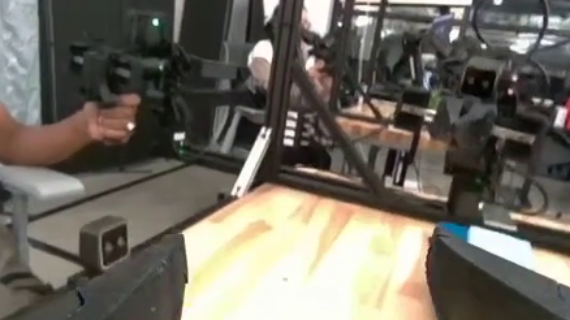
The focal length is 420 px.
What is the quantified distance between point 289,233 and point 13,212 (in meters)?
0.650

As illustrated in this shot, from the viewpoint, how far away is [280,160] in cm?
81.4

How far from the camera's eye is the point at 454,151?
0.712m

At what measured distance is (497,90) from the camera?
558 millimetres

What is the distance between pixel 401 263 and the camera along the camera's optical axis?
562 mm

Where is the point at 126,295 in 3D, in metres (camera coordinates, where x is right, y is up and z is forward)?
(-0.027, -0.023, 0.070)

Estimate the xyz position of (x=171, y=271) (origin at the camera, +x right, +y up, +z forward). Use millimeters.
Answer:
(-25, -24, 90)

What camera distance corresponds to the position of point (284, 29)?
757 millimetres

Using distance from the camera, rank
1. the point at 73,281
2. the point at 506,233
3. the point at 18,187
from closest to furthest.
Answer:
the point at 73,281 < the point at 506,233 < the point at 18,187

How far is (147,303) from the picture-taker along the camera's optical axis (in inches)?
3.05

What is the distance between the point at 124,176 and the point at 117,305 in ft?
10.863

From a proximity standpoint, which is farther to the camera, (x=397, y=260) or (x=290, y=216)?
(x=290, y=216)

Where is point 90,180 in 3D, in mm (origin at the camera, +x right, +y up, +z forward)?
(-1380, -143, 2959)

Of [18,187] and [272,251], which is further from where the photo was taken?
[18,187]

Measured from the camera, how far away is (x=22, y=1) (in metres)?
2.386

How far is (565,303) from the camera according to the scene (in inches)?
2.67

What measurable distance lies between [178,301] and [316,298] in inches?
14.94

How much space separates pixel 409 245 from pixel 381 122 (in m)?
1.222

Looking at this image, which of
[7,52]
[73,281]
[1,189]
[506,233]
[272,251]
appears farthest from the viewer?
[7,52]

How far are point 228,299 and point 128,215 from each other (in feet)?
7.439

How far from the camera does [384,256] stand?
1.894 ft

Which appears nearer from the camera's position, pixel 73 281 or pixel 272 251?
pixel 73 281

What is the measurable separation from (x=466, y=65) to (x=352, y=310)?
14.16 inches
